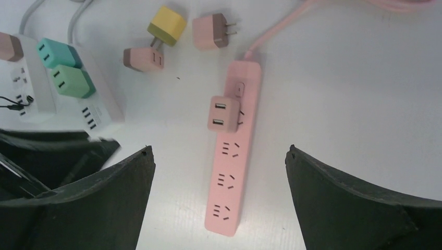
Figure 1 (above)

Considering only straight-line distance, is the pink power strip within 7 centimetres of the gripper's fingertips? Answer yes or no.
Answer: No.
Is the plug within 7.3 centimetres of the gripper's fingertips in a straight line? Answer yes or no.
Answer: No.
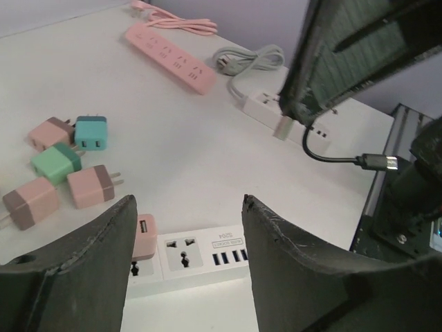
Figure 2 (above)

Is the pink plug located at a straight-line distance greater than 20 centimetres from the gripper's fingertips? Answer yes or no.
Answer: No.
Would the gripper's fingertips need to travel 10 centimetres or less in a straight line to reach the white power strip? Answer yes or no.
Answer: No.
